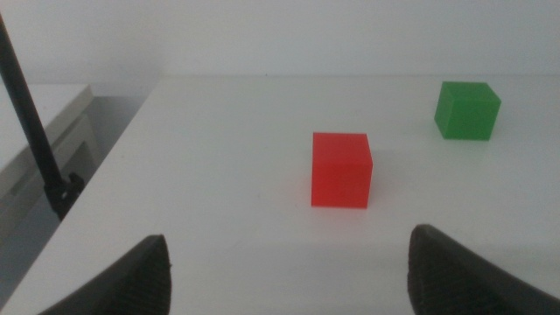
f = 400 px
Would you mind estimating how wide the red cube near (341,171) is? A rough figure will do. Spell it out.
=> five centimetres
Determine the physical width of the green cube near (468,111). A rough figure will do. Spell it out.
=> seven centimetres
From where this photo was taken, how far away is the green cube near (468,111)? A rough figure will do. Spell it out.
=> forty-five centimetres
